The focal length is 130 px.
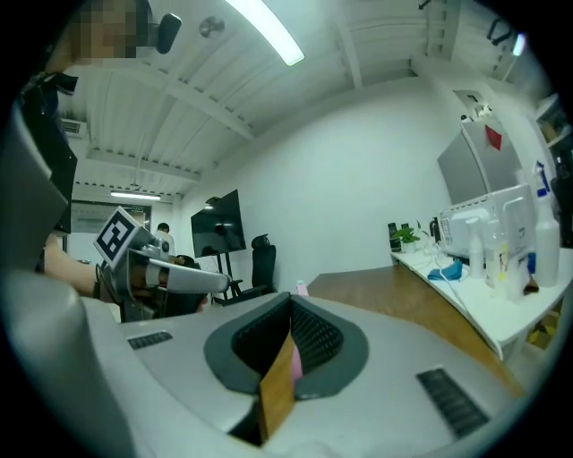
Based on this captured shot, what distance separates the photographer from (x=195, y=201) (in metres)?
2.801

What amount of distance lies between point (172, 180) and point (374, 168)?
4.039 m

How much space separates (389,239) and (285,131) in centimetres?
177.0

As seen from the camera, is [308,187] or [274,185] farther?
[274,185]

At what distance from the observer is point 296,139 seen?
1509mm

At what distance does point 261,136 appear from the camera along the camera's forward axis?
1.809 m

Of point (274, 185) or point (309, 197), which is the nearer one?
point (309, 197)

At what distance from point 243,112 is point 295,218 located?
65.35 inches

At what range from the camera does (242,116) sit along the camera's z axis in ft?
5.192

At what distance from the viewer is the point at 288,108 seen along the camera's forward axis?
1.560 meters

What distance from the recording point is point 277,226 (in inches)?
63.79

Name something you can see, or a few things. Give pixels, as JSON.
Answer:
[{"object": "pink bottle", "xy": [296, 355]}]

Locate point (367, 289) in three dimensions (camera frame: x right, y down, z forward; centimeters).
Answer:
(36.0, 29.0, 53.6)

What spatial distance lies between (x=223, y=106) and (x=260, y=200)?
1410mm

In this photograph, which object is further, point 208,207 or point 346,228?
point 208,207

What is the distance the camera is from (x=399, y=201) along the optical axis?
3.224ft

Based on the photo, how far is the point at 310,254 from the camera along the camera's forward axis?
1410 millimetres

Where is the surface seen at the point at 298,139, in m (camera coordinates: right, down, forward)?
(0.122, -1.072, 1.495)
